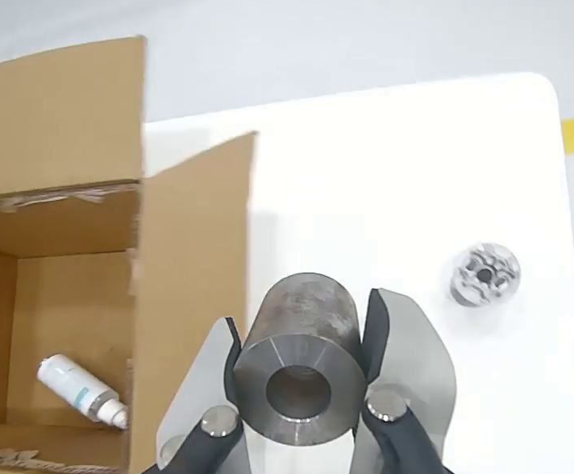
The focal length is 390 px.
The depth at the spot at (0, 372) is 49.4 cm.
The real-world distance between the spot at (0, 372) and the spot at (498, 264) is approximately 60.2 cm.
The depth of the spot at (27, 5) is 169.0 cm.
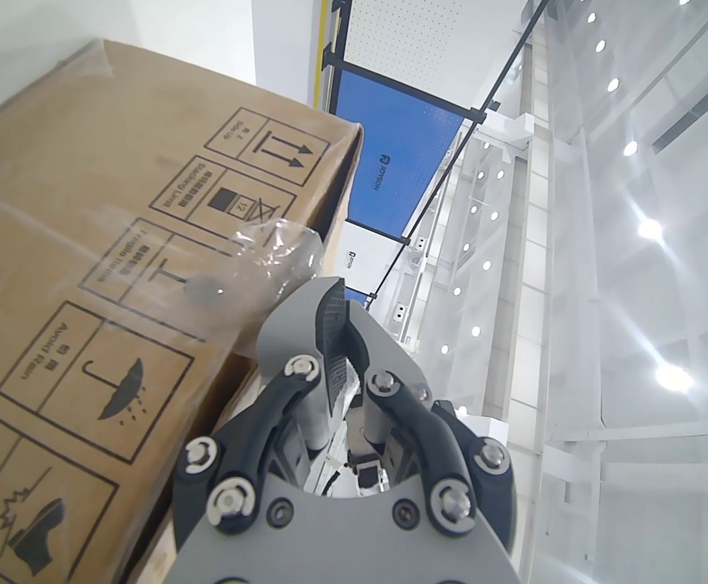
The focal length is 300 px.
The depth at the spot at (52, 367) is 8.0 cm.
The real-world distance between the spot at (64, 529) and the spot at (70, 93) is approximately 17.8 cm.
The depth of the spot at (64, 529) is 6.6 cm.
